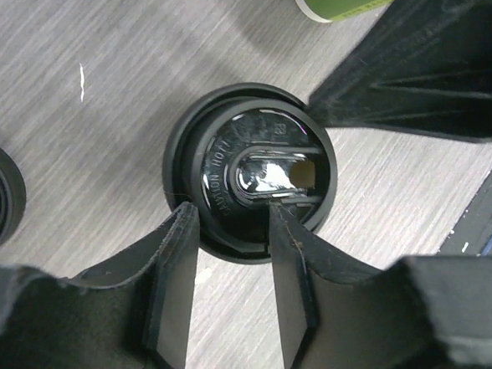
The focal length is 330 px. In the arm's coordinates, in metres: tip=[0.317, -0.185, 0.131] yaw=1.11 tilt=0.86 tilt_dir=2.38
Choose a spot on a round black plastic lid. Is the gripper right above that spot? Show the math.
Round black plastic lid: pixel (246, 151)
Going straight down, the gripper lands at: (233, 210)
Gap right in the picture ≈ 0.005 m
Gap up in the picture ≈ 0.027 m
Picture right, in the arm's axes = (cos(yaw), sin(yaw)) = (cos(1.11), sin(1.11)) = (0.445, 0.896)
Picture up, in the arm's axes = (-sin(yaw), cos(yaw)) = (-0.896, 0.445)
Move = gap right × picture right + gap up × picture up = 0.005 × (0.445, 0.896) + 0.027 × (-0.896, 0.445) = (-0.022, 0.016) m
New position = tip + move = (0.317, -0.185) + (-0.022, 0.016) = (0.295, -0.169) m
Length of the move = √((-0.022)² + 0.016²) = 0.027 m
Lined up (within 0.02 m)? 0.027 ≥ 0.02, so no
